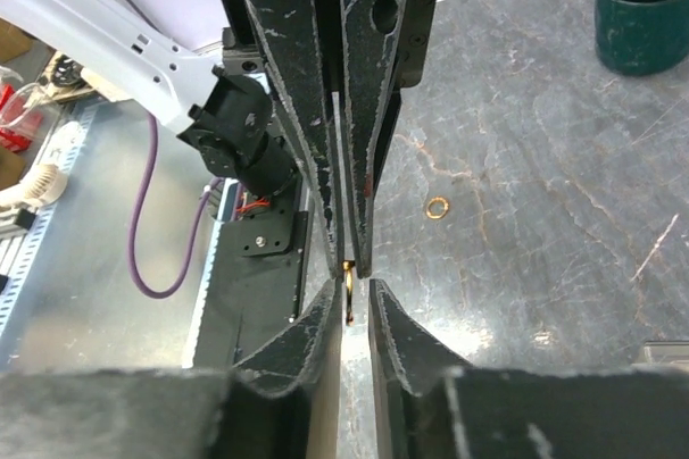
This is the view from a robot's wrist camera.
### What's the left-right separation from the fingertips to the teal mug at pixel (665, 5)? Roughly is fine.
The TCP must translate sideways to align with the teal mug at pixel (665, 5), by 24 centimeters right.

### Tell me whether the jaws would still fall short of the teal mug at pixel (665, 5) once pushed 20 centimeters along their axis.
Yes

